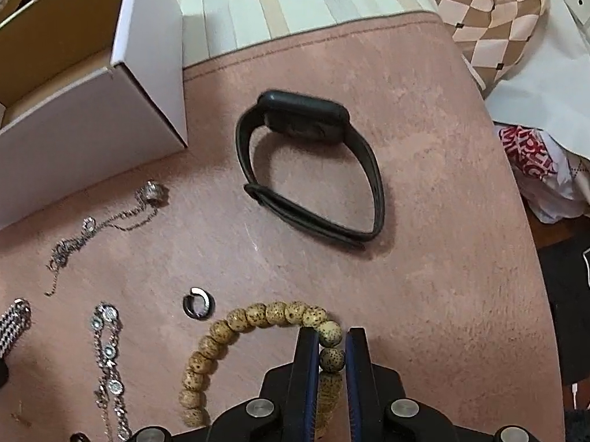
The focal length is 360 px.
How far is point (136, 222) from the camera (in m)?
0.159
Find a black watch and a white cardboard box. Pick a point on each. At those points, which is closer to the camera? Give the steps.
Black watch: pixel (303, 116), depth ~ 13.8 cm
White cardboard box: pixel (68, 96), depth ~ 9.9 cm
Depths: 9.9 < 13.8
Answer: white cardboard box
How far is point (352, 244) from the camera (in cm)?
15.3
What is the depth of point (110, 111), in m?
0.119
